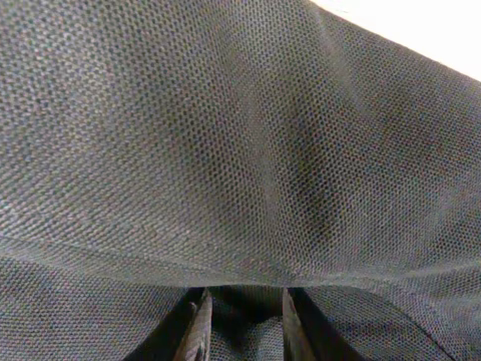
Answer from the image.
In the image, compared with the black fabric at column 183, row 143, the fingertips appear lower.
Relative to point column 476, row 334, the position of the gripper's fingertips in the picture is higher.
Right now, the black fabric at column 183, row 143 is 0.05 m from the gripper tips.
